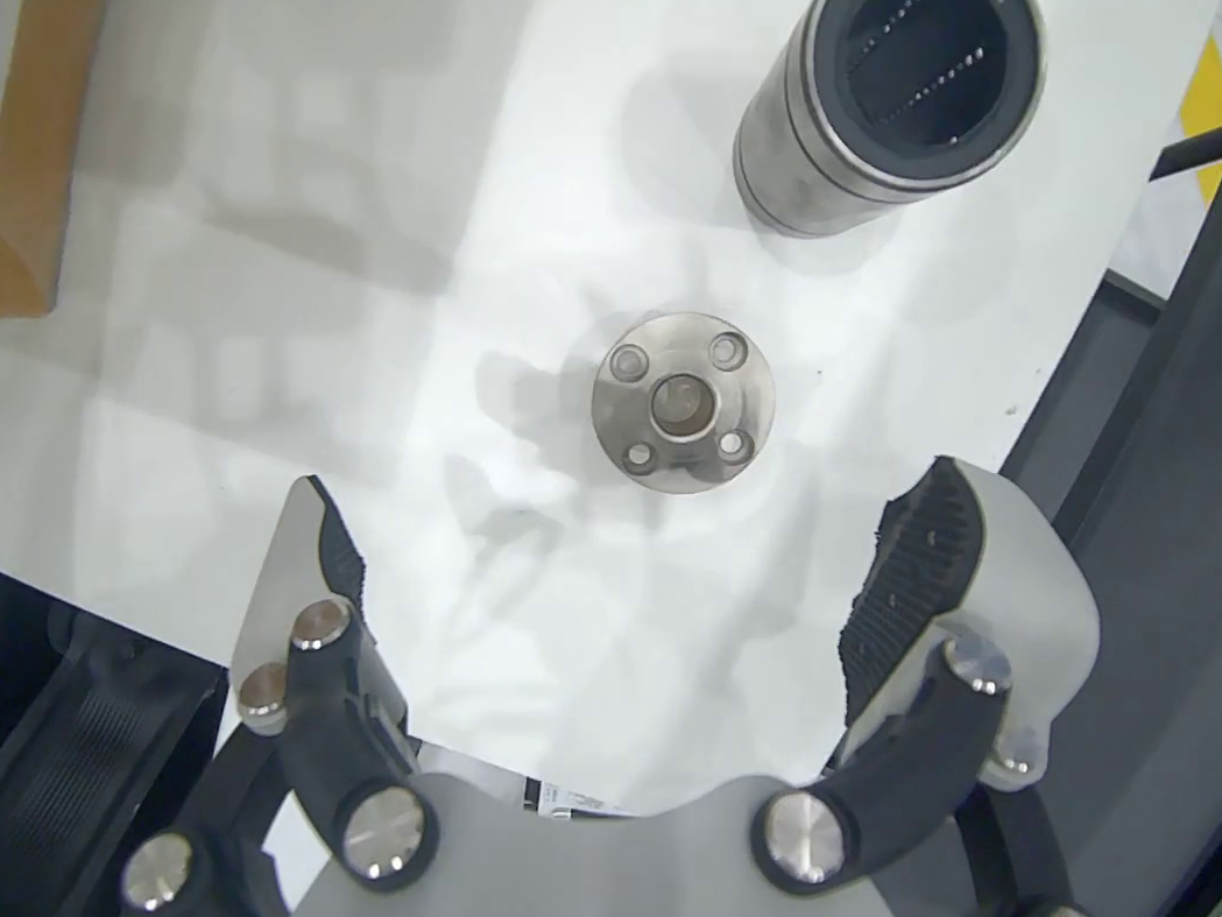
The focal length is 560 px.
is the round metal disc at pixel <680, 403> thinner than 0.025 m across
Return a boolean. false
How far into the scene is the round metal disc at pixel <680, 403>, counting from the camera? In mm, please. 166 mm
